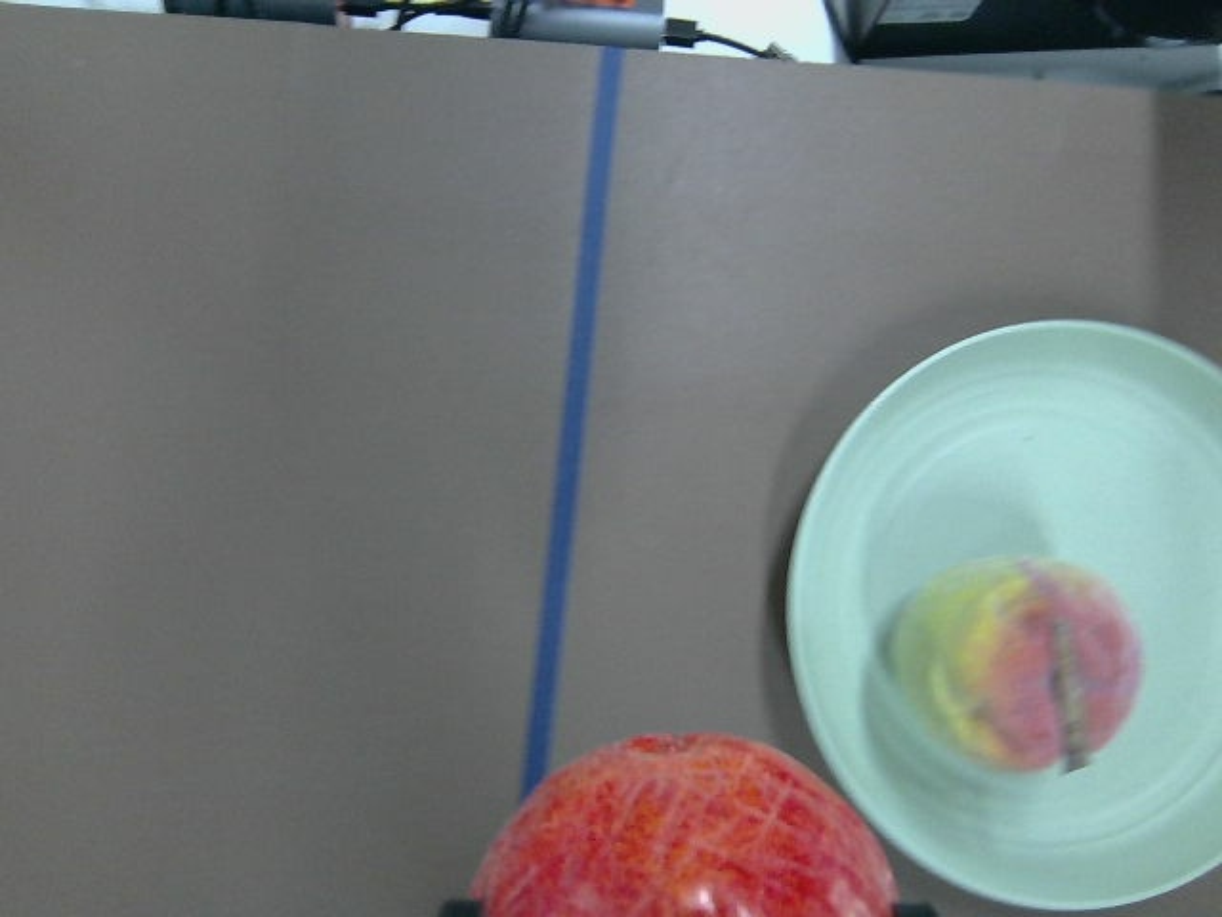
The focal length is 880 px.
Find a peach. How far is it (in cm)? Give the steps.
Location: (1016, 650)
Opposite edges: (1015, 558), (1015, 768)
Size in the image = 768 - 558 = 210 px
Actual size ≈ 7.5 cm
Distance = focal length × actual size / size in the image = 880 × 7.5 / 210 = 31.4 cm
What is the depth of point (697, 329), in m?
0.386
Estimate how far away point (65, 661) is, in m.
0.357
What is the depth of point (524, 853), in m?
0.150
